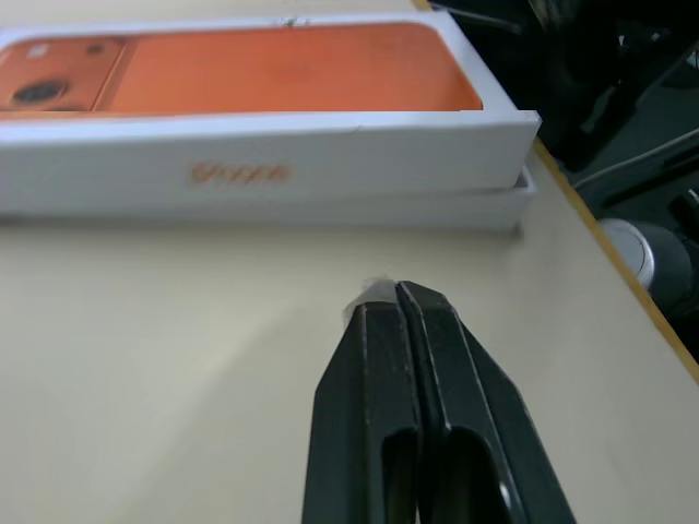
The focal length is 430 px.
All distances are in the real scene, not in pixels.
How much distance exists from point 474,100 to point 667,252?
273 millimetres

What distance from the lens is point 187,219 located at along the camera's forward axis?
0.138m

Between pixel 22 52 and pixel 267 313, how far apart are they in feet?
0.467

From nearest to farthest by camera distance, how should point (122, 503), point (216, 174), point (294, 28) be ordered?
point (122, 503)
point (216, 174)
point (294, 28)

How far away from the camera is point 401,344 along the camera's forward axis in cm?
7.0

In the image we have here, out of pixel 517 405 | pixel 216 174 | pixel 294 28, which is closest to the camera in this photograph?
pixel 517 405

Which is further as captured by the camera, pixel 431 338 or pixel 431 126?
pixel 431 126

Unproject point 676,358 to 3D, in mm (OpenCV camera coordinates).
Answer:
(103, 30, 134)

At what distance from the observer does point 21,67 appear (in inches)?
6.08

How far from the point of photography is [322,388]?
0.217ft

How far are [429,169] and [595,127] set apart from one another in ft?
2.842

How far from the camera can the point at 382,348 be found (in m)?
0.068

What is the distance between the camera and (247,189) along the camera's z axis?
0.131 metres

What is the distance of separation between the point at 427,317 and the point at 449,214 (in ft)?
0.248

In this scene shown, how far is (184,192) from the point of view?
0.431ft

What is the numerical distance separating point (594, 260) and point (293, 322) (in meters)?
0.109

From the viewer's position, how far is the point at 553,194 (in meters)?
0.169

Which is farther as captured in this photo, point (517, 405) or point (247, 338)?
point (247, 338)

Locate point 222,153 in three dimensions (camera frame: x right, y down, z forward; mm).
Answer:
(-36, -32, 123)

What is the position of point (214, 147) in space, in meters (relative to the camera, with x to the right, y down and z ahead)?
(-0.038, -0.033, 0.122)

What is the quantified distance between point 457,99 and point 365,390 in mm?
113

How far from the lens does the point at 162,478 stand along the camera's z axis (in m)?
0.093

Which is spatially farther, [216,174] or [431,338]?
[216,174]
